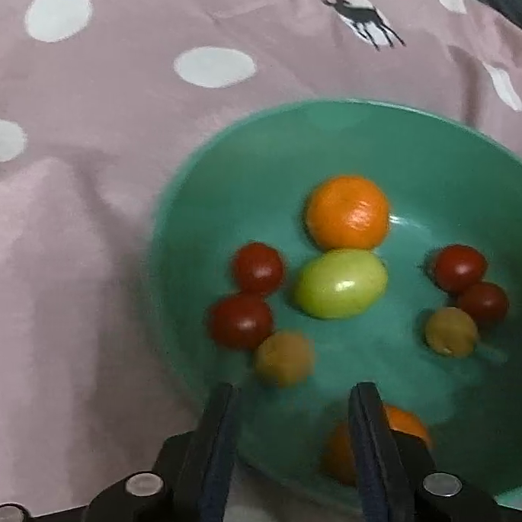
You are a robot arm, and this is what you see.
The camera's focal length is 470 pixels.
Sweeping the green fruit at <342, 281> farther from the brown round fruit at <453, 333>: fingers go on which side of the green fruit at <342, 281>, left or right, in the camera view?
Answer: right
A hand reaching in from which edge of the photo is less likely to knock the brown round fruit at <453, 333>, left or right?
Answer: left
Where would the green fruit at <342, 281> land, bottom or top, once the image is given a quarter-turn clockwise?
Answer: bottom
